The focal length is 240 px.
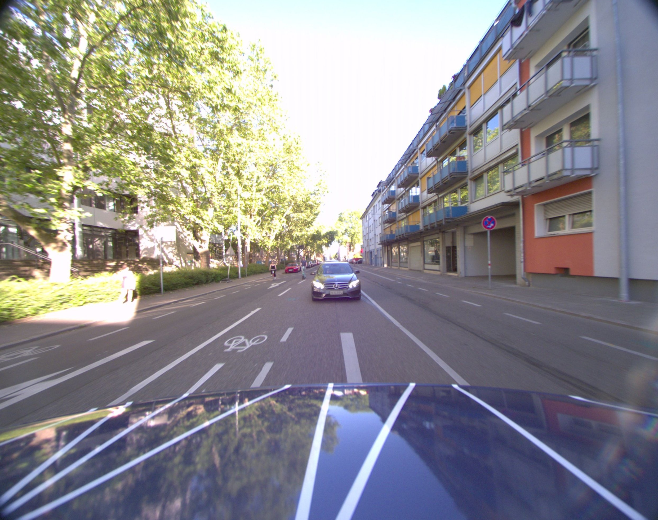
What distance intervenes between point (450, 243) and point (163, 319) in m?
18.3

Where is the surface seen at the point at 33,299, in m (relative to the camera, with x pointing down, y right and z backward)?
(1.23, -9.12, -7.55)

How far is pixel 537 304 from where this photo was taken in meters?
7.68

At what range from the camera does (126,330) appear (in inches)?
264

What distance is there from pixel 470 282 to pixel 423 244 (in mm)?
9035

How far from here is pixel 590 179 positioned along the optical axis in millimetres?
7398

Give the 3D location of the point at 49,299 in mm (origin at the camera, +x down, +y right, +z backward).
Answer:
(1287, -9033, -7888)

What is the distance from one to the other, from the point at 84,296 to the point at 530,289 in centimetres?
1748

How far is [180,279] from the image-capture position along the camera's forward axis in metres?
15.1

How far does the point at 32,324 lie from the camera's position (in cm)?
721

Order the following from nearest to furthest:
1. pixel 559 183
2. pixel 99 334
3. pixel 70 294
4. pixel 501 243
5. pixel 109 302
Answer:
pixel 99 334
pixel 559 183
pixel 70 294
pixel 109 302
pixel 501 243

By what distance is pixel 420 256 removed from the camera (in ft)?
76.8

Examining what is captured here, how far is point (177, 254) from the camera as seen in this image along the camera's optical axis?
26817 millimetres

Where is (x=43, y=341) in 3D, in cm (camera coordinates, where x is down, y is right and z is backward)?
(196, -687, -587)

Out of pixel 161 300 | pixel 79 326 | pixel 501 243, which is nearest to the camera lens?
pixel 79 326

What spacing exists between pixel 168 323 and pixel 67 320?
11.1ft

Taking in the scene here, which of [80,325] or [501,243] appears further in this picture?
[501,243]

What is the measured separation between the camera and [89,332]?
6.75 metres

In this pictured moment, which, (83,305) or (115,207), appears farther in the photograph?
(115,207)

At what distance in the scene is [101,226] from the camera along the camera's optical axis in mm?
23184

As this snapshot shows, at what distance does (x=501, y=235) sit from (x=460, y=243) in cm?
279

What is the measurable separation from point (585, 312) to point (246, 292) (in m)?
13.9
